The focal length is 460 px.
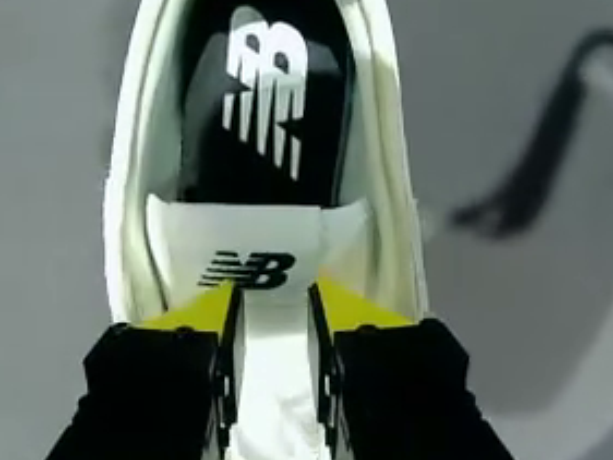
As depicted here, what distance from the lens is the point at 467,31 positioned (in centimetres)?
19.3

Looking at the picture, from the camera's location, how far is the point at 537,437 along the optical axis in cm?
25.2

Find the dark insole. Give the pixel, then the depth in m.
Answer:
[262,105], 0.154 m

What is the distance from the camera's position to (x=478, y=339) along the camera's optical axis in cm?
23.0

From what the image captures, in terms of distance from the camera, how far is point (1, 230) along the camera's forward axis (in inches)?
8.13

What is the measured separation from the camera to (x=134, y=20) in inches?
7.28

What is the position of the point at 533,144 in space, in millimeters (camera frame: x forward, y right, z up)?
(207, 113, 36)

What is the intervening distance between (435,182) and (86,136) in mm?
165

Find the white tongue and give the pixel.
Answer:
[249,271]

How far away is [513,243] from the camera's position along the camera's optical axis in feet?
0.72

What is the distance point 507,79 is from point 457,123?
0.113 ft

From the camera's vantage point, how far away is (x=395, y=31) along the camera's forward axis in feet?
0.63

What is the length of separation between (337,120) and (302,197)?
30 millimetres

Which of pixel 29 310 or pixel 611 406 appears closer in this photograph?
pixel 29 310

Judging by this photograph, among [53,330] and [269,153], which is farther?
[53,330]

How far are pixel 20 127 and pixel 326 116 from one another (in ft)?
0.50

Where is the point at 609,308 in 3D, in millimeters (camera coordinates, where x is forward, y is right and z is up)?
(233, 179, -58)

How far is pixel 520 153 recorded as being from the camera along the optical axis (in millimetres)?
208

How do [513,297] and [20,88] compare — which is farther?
[513,297]
